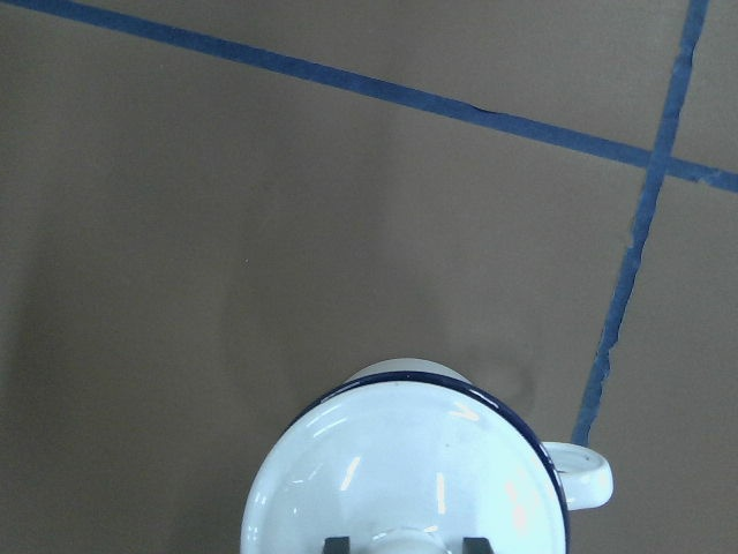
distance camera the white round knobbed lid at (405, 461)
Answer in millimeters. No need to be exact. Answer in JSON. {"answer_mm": 164}
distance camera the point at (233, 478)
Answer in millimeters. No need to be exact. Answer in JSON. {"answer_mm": 292}
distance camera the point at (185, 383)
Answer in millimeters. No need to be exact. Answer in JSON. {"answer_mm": 292}
